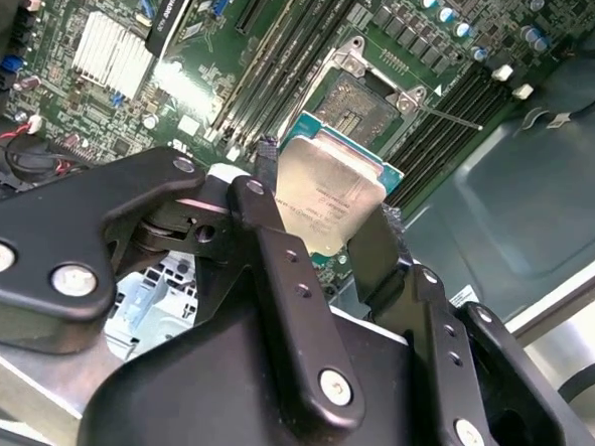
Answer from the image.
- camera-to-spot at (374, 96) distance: 0.276 meters
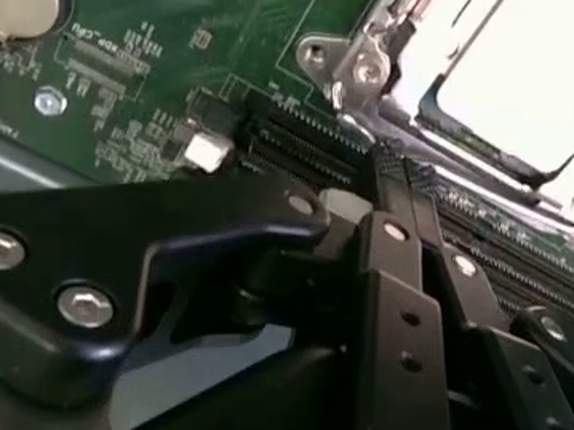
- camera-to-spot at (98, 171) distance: 0.179 meters
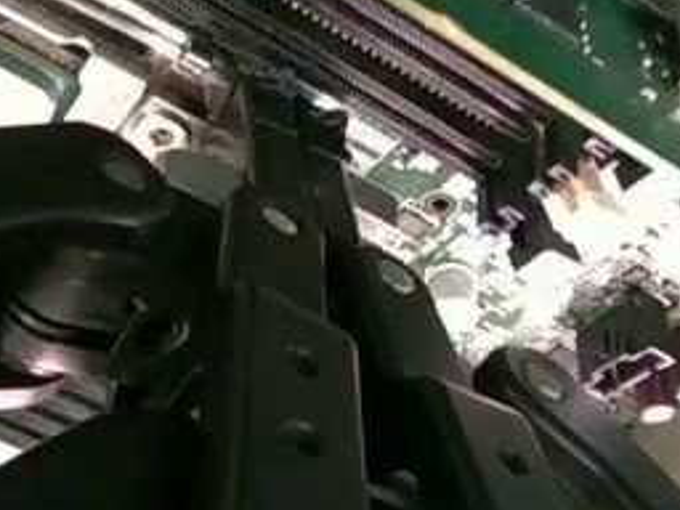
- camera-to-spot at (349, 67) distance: 0.146 meters
